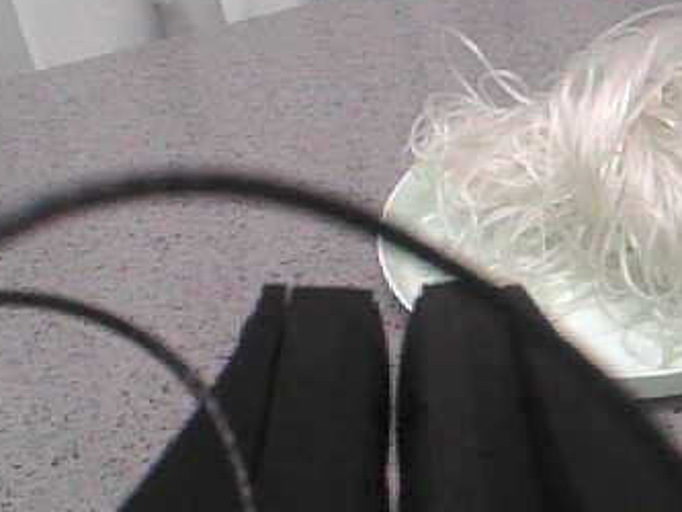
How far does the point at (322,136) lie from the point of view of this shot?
54.0 cm from the camera.

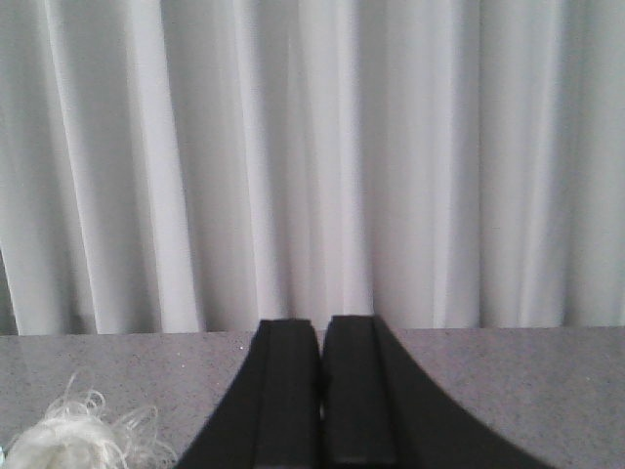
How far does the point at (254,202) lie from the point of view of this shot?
70.0 cm from the camera.

